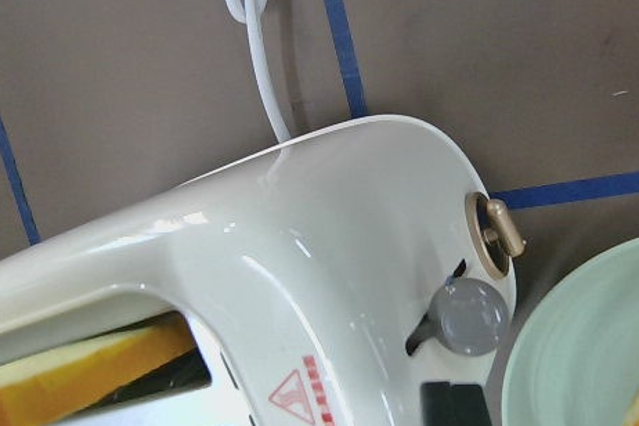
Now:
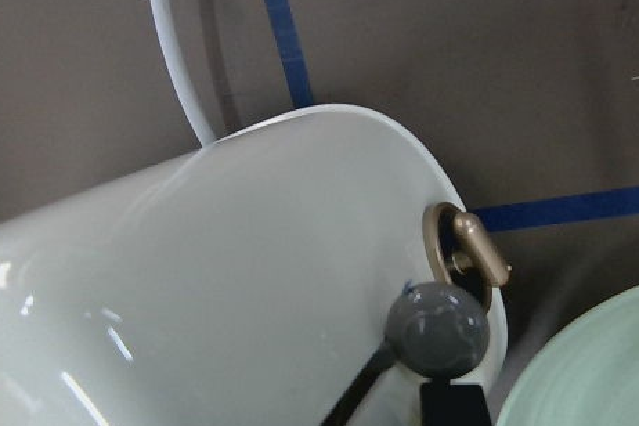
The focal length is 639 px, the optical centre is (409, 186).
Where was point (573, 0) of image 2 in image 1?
[570, 35]
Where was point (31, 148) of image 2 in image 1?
[122, 144]
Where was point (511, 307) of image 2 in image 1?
[520, 271]
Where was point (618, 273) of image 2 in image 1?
[603, 241]
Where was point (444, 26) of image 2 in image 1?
[473, 53]
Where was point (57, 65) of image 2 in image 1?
[152, 77]
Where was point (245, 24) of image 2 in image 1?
[315, 47]
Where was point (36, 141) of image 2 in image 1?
[128, 139]
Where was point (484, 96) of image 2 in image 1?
[503, 105]
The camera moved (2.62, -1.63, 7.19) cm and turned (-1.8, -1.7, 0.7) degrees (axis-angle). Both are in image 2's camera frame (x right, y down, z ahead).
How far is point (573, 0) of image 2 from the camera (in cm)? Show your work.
Same point in image 1: (570, 35)
Lens distortion: small
With the camera's turn undone = (570, 35) rotated by (1.8, 1.7, -0.7) degrees = (590, 10)
Shift in x = 590 - 573 = 17 px
Pixels from centre = 590 - 409 = 181 px
Depth = (focal length · move right - pixels from centre · move ahead) / shift = (639 · 2.62 - 181 · 7.19) / 17 = (1674.18 - 1301.39) / 17 = 372.79 / 17 = 21.9 cm
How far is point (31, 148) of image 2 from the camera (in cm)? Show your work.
Same point in image 1: (122, 144)
Lens distortion: small
With the camera's turn undone = (122, 144) rotated by (1.8, 1.7, -0.7) degrees = (143, 128)
Shift in x = 143 - 31 = 112 px
Pixels from centre = 143 - 409 = -266 px
Depth = (focal length · move right - pixels from centre · move ahead) / shift = (639 · 2.62 - (-266) · 7.19) / 112 = (1674.18 - (-1912.54)) / 112 = 3586.72 / 112 = 32.0 cm
